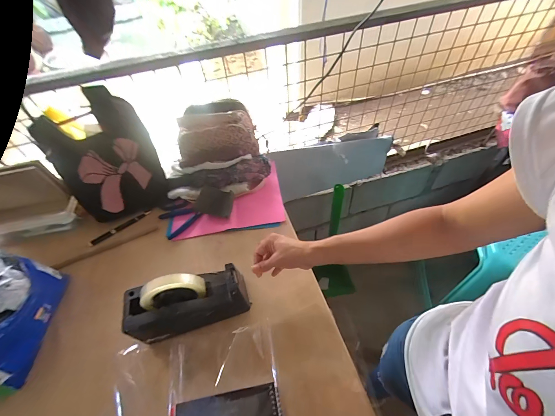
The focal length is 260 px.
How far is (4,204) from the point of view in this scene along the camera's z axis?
626mm

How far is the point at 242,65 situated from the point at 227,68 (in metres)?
0.04

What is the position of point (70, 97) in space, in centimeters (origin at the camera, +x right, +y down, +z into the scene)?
(-49.8, -26.6, 63.1)

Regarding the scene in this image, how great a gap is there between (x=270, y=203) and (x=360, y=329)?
0.99 meters

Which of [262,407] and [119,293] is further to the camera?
[119,293]

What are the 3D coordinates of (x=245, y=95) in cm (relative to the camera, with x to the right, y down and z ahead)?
(-9.6, -34.0, 79.6)

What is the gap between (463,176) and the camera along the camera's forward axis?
1433mm

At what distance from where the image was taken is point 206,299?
46.2 centimetres

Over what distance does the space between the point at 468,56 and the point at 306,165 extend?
2.379 feet

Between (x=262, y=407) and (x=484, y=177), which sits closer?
(x=262, y=407)

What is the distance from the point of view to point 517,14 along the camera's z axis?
92.2cm

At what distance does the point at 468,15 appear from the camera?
85.0 centimetres

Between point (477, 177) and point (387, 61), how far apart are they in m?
1.00

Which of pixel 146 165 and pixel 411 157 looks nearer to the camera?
pixel 146 165

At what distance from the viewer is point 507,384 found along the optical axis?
0.18 meters

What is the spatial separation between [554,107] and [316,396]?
46.6cm

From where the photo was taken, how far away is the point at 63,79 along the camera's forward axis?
0.58m

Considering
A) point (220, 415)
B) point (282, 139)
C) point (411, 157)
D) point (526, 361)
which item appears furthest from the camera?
point (411, 157)

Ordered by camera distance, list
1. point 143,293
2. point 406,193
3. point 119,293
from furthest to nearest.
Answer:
point 406,193, point 119,293, point 143,293

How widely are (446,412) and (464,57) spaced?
1.16 m

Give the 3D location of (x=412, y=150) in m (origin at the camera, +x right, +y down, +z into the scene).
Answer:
(0.649, -0.274, 1.260)

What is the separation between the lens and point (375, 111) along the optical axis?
0.99 m

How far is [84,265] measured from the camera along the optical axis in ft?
1.96
